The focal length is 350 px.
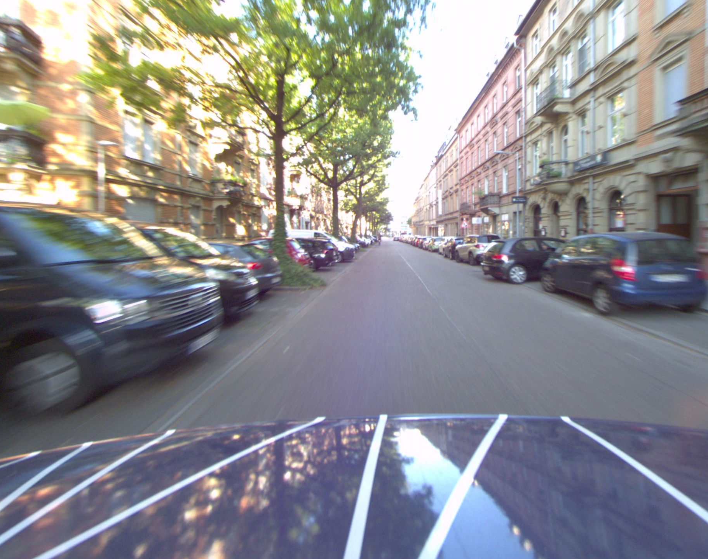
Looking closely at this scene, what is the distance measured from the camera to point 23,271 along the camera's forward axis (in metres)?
3.38

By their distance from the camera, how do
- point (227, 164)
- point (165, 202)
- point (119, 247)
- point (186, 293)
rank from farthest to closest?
point (227, 164) → point (165, 202) → point (119, 247) → point (186, 293)

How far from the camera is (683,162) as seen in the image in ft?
32.8

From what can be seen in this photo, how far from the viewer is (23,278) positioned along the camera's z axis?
3283mm

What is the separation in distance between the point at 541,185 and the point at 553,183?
8.59 ft

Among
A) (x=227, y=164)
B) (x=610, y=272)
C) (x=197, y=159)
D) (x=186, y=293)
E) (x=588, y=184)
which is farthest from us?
(x=227, y=164)

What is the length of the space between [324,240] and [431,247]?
1718cm

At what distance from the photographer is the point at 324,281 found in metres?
13.1

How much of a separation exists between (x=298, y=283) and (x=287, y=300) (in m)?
1.22

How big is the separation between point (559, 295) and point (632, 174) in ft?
25.8

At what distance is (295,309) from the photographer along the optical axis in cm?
845

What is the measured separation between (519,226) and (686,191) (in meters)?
13.1

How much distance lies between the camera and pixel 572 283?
7.58 meters

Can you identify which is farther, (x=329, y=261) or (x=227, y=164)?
(x=227, y=164)

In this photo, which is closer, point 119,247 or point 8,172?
point 119,247

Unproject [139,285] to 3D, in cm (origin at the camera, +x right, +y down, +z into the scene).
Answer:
(-219, 4, 392)

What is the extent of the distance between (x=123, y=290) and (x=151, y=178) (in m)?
14.6

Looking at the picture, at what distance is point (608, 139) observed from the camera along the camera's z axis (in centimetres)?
1386

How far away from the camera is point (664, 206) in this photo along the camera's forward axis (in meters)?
11.8

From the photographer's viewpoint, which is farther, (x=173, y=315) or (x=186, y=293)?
(x=186, y=293)

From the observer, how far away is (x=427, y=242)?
36.5 m

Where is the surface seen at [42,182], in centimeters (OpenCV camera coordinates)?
(-1030, -333, 1247)

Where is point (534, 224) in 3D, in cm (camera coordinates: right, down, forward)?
(1230, -376, 2264)
